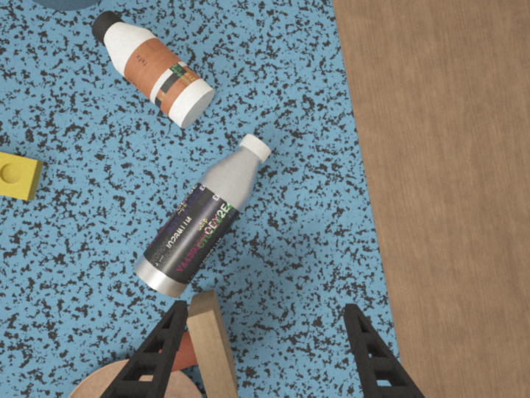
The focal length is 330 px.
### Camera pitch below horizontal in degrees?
82 degrees

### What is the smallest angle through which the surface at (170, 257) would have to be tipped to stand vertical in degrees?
84 degrees

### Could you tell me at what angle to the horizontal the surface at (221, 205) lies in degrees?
15 degrees

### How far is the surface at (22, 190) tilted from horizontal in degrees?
0 degrees

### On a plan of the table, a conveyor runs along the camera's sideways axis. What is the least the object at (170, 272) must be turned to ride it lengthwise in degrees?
54 degrees

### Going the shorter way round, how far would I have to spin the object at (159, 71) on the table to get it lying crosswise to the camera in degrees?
41 degrees

